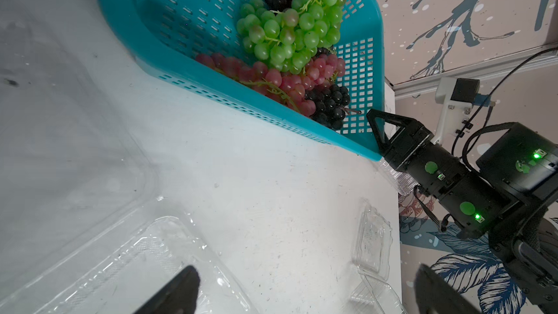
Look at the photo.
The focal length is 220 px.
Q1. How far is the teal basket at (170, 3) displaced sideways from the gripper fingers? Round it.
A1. Left: 0.13 m.

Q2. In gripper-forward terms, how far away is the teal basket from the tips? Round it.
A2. 0.19 m.

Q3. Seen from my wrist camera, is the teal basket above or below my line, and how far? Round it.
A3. Up: 0.11 m.

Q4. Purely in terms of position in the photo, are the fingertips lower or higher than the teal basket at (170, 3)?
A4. Lower.

